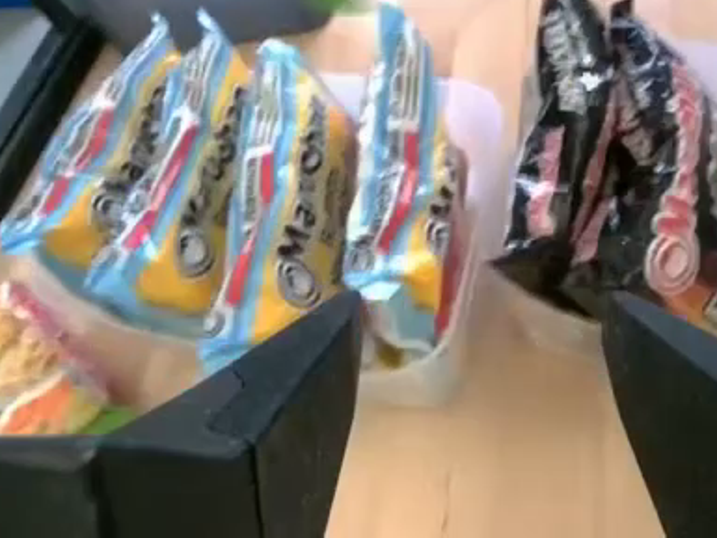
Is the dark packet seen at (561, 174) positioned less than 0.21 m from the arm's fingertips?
Yes

